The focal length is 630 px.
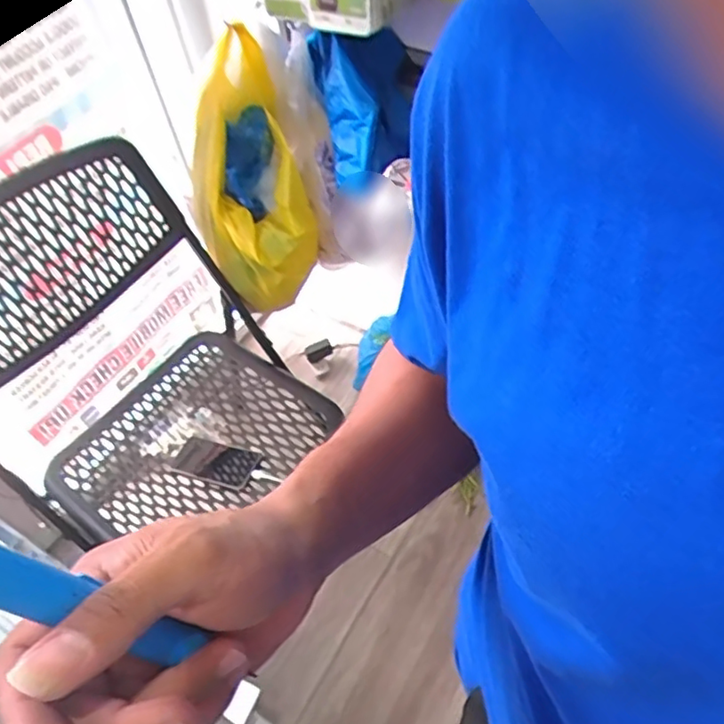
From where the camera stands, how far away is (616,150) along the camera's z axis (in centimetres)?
18.9

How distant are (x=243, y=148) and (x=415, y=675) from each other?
1062 mm

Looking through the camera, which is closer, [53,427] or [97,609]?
[97,609]

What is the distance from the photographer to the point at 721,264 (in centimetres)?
16.5

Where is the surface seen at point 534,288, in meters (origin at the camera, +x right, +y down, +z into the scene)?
(0.062, -0.026, 0.224)

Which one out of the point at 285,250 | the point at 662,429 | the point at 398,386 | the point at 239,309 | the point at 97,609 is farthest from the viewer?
the point at 239,309

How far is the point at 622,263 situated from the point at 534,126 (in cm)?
6.0

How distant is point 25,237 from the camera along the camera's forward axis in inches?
35.05

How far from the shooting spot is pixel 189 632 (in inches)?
9.98

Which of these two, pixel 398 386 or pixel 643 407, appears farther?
pixel 398 386

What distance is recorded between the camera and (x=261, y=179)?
1105 mm

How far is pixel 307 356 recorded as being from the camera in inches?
67.45

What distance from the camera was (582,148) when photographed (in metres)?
0.200

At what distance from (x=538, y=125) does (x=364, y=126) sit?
32.40 inches

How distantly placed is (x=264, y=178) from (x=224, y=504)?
57.4cm

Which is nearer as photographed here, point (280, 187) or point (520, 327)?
point (520, 327)

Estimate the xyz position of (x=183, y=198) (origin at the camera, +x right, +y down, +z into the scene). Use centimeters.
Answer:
(-50.0, -45.8, 175.4)

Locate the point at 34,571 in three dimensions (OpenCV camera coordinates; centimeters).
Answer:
(-11.1, 7.1, 21.1)

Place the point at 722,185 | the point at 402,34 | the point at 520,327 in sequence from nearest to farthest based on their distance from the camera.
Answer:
the point at 722,185 < the point at 520,327 < the point at 402,34

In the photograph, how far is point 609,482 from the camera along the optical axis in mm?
200

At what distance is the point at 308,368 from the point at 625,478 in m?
1.530

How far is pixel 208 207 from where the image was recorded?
1125mm

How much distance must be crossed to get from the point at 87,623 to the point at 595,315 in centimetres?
19.3
